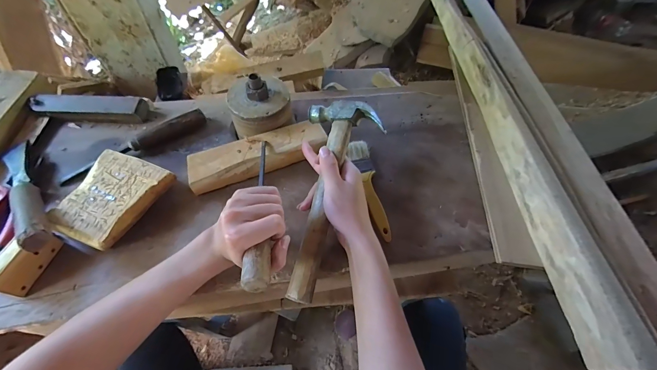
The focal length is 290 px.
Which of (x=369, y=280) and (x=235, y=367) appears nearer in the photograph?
(x=369, y=280)

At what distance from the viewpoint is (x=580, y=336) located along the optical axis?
1.079ft

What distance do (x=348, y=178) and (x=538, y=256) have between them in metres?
0.279

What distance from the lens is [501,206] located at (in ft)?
1.390

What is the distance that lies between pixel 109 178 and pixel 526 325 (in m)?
1.279

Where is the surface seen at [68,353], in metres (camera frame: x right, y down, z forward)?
(-0.262, 0.169, 0.290)

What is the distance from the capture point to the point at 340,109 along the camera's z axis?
416 mm

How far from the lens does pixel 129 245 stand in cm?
40.4

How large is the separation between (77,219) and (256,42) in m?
2.251

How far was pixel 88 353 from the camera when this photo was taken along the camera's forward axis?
30.2cm

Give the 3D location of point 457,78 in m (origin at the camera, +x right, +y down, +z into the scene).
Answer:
(0.270, -0.223, 0.603)

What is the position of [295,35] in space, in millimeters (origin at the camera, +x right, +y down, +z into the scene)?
(-226, -1037, 2002)

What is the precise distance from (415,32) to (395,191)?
65.27 inches

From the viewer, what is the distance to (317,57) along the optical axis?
0.680 metres

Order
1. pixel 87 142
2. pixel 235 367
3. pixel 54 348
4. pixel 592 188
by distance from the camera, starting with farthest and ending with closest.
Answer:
pixel 235 367 > pixel 87 142 > pixel 592 188 > pixel 54 348

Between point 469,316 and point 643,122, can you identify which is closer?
point 469,316

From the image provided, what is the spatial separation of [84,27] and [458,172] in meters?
0.838

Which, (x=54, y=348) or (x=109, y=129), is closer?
(x=54, y=348)

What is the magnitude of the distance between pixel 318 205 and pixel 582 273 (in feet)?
1.075

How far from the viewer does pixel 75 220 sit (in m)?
0.377

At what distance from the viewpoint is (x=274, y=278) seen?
0.385 meters

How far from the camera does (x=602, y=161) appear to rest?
4.613 feet

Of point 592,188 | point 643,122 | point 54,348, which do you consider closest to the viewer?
point 54,348
